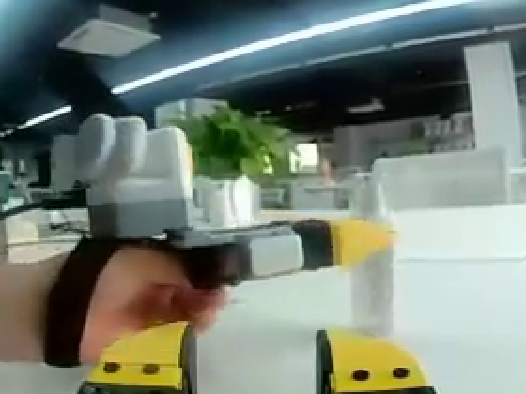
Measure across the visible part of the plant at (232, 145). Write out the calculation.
Physical size ≈ 17.1 cm
Endpoints: (232, 109), (232, 177)
Apparent size = 177 − 109 = 68 px
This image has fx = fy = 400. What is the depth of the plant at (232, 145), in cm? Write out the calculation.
Distance = focal length × physical size / apparent size = 400 × 17.1 / 68 = 100.6 cm
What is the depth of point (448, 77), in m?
5.34
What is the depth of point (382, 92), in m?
5.51
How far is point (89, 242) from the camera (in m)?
0.21
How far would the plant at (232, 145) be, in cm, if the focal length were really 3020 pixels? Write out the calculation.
Distance = focal length × physical size / apparent size = 3020 × 17.1 / 68 = 759.4 cm
